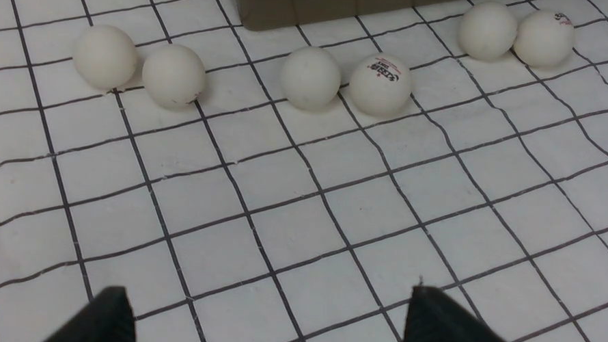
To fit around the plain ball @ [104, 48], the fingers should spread 4.1 cm.
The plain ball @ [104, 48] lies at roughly 39.3 cm from the camera.
